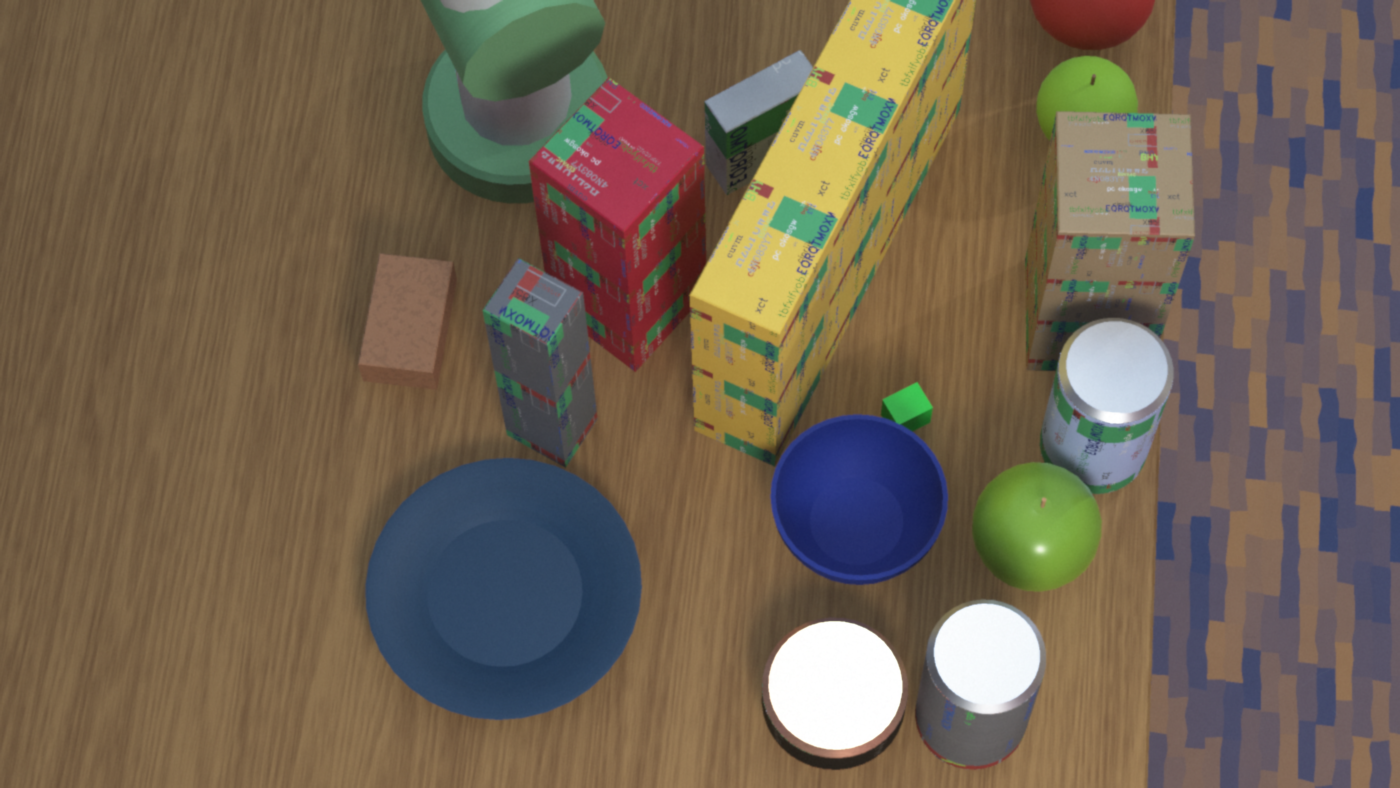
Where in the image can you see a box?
(750,120)

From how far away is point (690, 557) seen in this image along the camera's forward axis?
174.2 cm

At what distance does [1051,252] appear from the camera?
1.644 meters

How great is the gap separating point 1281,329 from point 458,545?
41.74 inches

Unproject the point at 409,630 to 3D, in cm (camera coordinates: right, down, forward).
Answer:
(-17.3, 14.1, 171.5)

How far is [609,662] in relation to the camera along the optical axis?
1.701 m

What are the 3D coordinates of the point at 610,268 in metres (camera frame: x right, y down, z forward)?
(-0.052, -0.073, 1.671)

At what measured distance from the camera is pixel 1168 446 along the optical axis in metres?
2.514

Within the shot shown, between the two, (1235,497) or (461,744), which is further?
(1235,497)

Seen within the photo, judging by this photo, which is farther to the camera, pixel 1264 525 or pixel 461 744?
pixel 1264 525

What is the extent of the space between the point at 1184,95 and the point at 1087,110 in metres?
0.883

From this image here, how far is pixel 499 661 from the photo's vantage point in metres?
1.713

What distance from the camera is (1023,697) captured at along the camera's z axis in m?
1.581

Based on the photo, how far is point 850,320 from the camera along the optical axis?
5.904 feet

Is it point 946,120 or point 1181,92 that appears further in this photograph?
point 1181,92

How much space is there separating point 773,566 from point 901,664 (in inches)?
4.26

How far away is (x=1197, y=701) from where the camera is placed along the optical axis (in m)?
2.424

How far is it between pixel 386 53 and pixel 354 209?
11.5cm
